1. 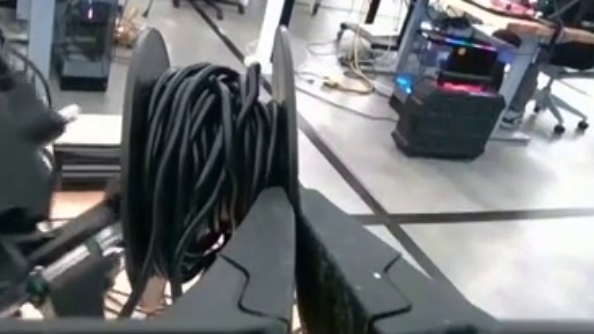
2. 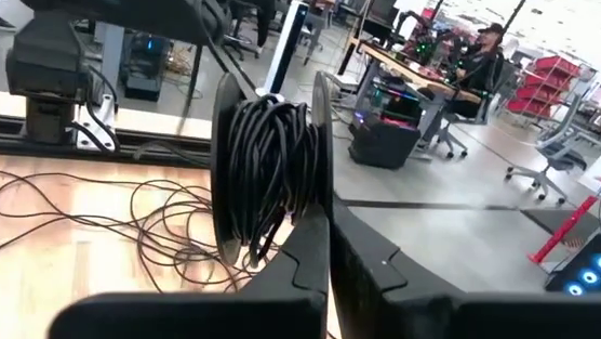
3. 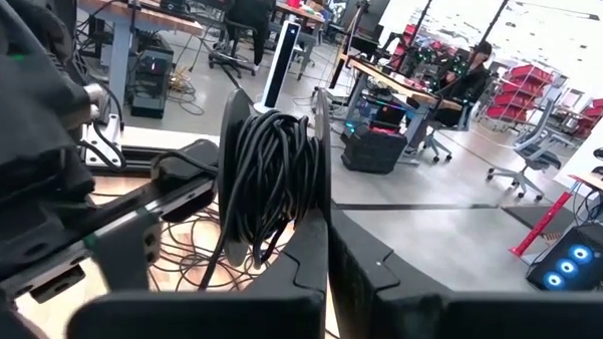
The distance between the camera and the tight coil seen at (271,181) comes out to 0.12 m.
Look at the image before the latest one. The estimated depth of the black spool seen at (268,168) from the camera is 0.11 m.
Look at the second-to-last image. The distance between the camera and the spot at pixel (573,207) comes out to 3.69 m.
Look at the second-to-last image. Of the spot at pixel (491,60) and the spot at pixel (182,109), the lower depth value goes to the spot at pixel (182,109).
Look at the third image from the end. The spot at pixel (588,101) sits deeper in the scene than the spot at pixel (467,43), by 1.45 m.
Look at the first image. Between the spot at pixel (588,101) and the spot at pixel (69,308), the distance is 5.05 m.
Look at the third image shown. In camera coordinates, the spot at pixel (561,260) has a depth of 2.13 m.
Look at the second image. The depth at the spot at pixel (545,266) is 2.49 m.
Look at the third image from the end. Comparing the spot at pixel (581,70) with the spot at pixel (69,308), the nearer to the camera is the spot at pixel (69,308).
